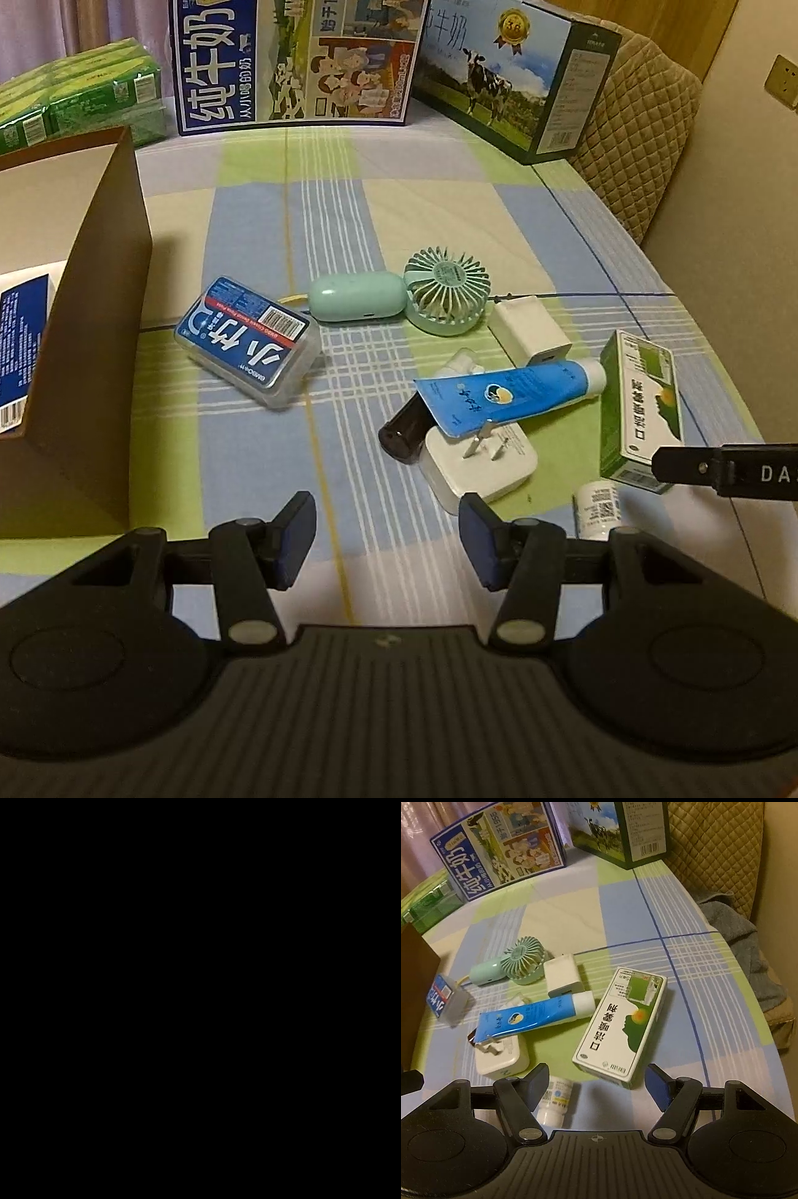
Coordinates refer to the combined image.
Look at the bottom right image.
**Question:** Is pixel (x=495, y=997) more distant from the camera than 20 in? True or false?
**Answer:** False.

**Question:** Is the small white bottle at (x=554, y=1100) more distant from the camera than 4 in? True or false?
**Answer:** True.

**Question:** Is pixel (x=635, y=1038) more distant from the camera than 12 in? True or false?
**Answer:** False.

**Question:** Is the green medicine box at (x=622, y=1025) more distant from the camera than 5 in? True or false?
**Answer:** True.

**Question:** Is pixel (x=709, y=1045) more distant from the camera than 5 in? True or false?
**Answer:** True.

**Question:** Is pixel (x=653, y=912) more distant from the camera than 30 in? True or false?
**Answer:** False.

